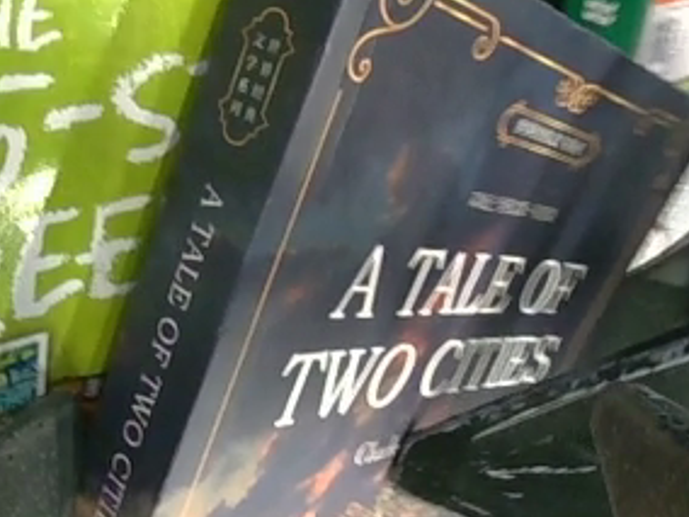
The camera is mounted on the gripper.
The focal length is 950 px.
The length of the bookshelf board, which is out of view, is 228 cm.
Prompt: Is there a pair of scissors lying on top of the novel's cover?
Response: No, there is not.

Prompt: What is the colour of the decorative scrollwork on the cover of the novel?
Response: Gold.

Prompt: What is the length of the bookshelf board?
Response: The bookshelf board is 228 cm long.

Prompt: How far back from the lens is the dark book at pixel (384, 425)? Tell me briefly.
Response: Roughly 17.4 centimetres from the viewpoint.

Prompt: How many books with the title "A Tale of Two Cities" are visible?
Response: There is one such book visible.

